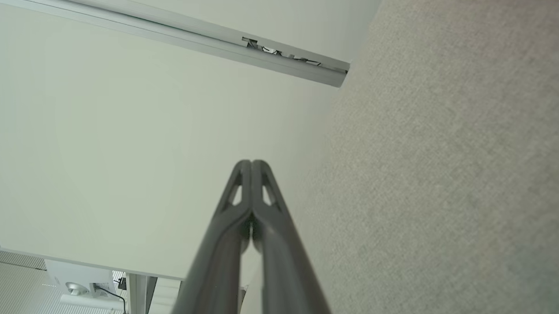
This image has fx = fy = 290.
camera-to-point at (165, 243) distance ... 1.064 meters
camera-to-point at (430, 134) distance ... 0.206 meters
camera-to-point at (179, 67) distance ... 0.655 meters
